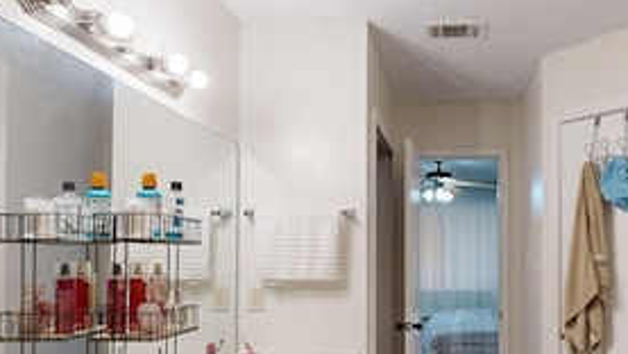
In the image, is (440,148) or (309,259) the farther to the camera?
(440,148)

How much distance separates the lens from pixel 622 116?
2.41 metres

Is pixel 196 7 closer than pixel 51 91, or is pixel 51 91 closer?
pixel 51 91

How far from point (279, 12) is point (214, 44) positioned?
0.34 meters

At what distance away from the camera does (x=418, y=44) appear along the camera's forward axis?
9.18 feet

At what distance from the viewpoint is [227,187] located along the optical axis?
2.52m

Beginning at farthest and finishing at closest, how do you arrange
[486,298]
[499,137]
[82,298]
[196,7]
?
[486,298]
[499,137]
[196,7]
[82,298]

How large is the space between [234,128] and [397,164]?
138 centimetres

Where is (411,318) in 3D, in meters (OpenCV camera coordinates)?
(0.57, 0.80, 2.97)

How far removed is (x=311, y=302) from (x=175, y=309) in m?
0.88

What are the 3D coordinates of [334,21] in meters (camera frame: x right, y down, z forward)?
(0.13, -0.69, 2.61)

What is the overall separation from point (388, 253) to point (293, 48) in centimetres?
150

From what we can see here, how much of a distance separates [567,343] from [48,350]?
7.19 ft

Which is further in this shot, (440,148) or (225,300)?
(440,148)

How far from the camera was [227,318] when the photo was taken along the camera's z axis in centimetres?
244

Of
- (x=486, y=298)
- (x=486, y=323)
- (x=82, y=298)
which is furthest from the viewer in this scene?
(x=486, y=298)

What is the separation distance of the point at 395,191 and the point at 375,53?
1.24 meters

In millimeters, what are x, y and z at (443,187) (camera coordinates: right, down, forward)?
(1174, 96, 4708)

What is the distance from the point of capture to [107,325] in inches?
62.2

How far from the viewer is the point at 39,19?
5.16ft

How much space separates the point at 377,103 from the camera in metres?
2.89

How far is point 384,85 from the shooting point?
3213mm

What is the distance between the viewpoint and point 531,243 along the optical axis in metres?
3.05
